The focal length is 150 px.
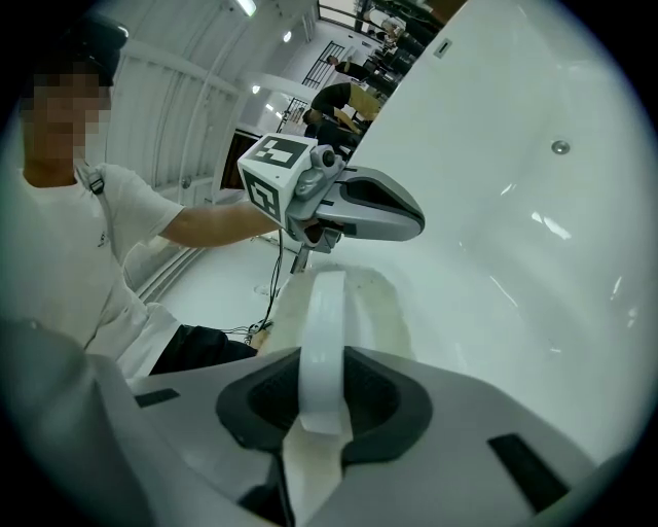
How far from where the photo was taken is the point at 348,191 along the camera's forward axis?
6.37 inches

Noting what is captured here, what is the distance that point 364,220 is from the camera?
0.455 ft

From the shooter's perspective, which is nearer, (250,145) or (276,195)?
(276,195)

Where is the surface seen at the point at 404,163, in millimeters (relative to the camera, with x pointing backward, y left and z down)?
(-378, -221, -310)

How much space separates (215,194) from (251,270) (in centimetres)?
185.6

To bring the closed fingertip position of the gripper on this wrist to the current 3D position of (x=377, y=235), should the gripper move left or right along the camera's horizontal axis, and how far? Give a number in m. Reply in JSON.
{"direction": "right", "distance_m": 0.056}

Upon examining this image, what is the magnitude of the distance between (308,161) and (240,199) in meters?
4.83

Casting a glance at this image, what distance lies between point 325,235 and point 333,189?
66 millimetres

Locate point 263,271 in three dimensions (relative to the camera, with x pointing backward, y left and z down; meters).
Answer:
(-3.574, 1.568, 0.058)

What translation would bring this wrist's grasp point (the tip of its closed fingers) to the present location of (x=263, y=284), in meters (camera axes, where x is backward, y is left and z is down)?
(-3.206, 1.450, 0.300)

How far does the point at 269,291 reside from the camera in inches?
127.78

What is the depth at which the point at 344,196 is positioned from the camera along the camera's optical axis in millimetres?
153

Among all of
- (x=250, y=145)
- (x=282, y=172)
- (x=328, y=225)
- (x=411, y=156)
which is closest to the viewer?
(x=282, y=172)

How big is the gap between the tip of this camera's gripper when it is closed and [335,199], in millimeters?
133

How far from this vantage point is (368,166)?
39.6 centimetres

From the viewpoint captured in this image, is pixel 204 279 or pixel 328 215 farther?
pixel 204 279

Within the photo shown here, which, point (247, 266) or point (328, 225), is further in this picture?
point (247, 266)

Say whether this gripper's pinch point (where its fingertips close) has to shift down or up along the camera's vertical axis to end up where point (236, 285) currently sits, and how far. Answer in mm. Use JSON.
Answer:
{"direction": "down", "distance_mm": 301}

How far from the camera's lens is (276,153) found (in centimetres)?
13.4

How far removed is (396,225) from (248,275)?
3.68 m

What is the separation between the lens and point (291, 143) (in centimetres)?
14.1

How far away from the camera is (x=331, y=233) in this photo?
20.6 centimetres

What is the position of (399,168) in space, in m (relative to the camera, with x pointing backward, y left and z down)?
(-0.388, -0.207, -0.296)

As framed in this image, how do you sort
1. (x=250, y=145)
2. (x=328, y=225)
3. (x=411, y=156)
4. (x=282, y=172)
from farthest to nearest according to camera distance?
(x=250, y=145), (x=411, y=156), (x=328, y=225), (x=282, y=172)

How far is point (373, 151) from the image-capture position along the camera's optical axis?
1.221ft

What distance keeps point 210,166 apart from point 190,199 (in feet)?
2.45

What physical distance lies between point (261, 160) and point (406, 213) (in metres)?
0.15
